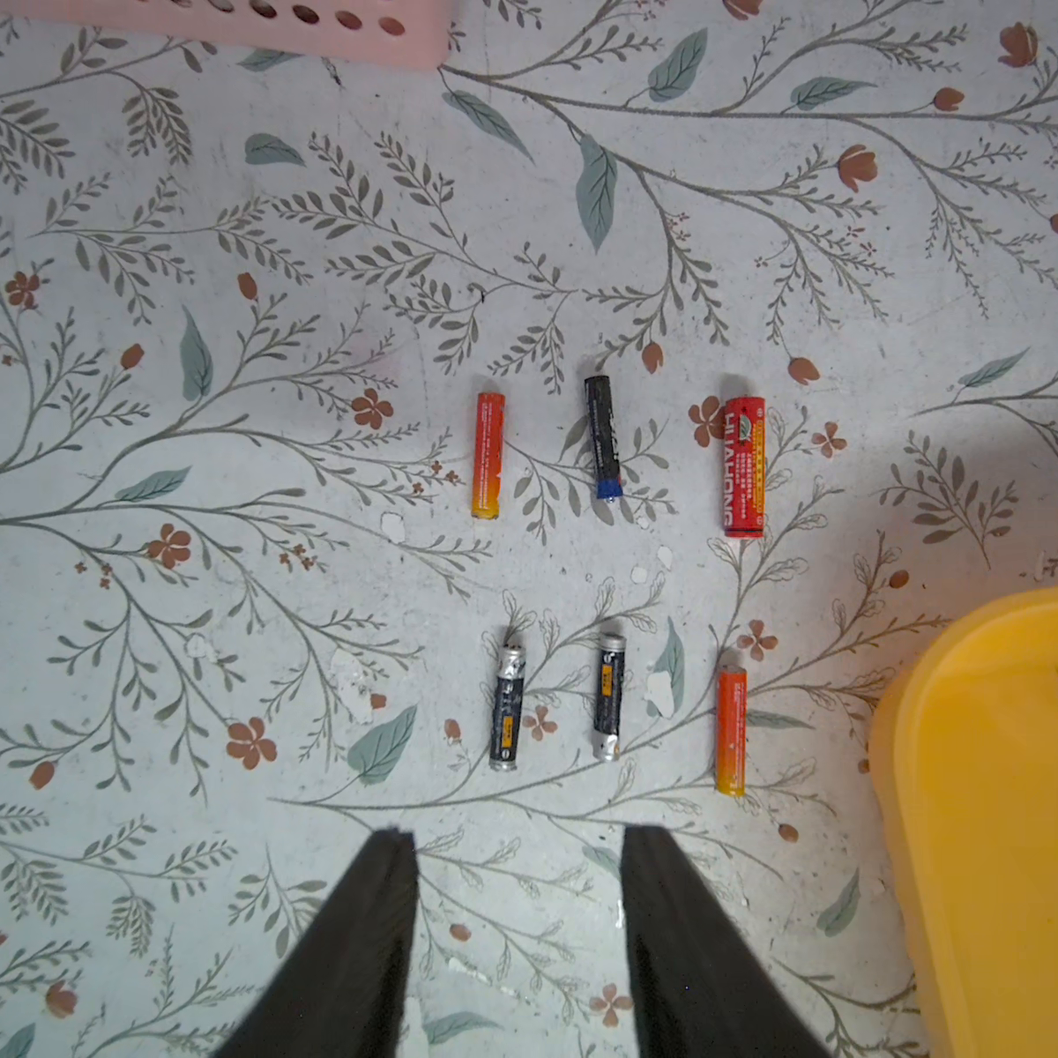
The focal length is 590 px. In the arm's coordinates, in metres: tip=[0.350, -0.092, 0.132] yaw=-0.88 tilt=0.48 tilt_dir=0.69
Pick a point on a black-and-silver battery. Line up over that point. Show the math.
Black-and-silver battery: at (513, 659)
Spot straight below the gripper: (536, 669)
Gap right in the picture ~ -0.008 m
Gap up in the picture ~ 0.006 m
Picture right, in the arm's axes = (cos(yaw), sin(yaw)) = (cos(-0.88), sin(-0.88)) = (0.637, -0.771)
Picture up, in the arm's axes = (-sin(yaw), cos(yaw)) = (0.771, 0.637)
Move = gap right * picture right + gap up * picture up = -0.008 * (0.637, -0.771) + 0.006 * (0.771, 0.637) = (0.000, 0.010) m
Target = tip + move = (0.350, -0.092) + (0.000, 0.010) = (0.350, -0.082) m
Length of the move = sqrt(0.000**2 + 0.010**2) = 0.010 m
Lined up before the move (within 0.02 m)? 0.010 < 0.02, so yes
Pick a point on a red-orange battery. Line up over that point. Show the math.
Red-orange battery: at (730, 681)
Spot straight below the gripper: (536, 669)
Gap right in the picture ~ 0.072 m
Gap up in the picture ~ -0.002 m
Picture right, in the arm's axes = (cos(yaw), sin(yaw)) = (cos(-0.88), sin(-0.88)) = (0.637, -0.771)
Picture up, in the arm's axes = (-sin(yaw), cos(yaw)) = (0.771, 0.637)
Move = gap right * picture right + gap up * picture up = 0.072 * (0.637, -0.771) + (-0.002) * (0.771, 0.637) = (0.044, -0.057) m
Target = tip + move = (0.350, -0.092) + (0.044, -0.057) = (0.394, -0.149) m
Length of the move = sqrt(0.044**2 + (-0.057)**2) = 0.072 m
Lined up before the move (within 0.02 m)? 0.072 >= 0.02, so no
